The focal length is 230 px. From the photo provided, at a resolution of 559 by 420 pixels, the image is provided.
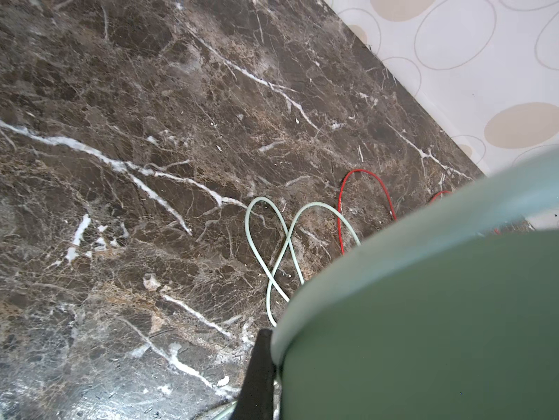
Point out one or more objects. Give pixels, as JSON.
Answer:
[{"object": "red cable", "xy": [359, 170]}]

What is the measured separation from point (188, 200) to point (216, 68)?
159 millimetres

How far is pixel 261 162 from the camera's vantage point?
297 millimetres

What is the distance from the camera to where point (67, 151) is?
213mm

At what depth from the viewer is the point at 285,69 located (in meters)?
0.335

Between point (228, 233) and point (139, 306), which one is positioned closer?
point (139, 306)

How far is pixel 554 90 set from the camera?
376 millimetres

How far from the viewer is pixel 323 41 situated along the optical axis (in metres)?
0.377

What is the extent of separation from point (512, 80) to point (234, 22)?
45.3 centimetres

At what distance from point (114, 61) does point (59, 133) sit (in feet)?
0.288

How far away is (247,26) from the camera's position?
0.318m

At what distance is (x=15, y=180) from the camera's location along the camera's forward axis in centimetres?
19.4

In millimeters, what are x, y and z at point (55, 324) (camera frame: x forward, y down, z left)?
(192, 88, 184)

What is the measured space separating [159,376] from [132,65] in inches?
11.49

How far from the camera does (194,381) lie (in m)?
0.229

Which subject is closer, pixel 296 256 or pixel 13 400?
pixel 13 400

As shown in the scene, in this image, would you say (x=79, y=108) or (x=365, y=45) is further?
(x=365, y=45)

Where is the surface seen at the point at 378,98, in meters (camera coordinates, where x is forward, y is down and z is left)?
(0.416, -0.184, -0.175)
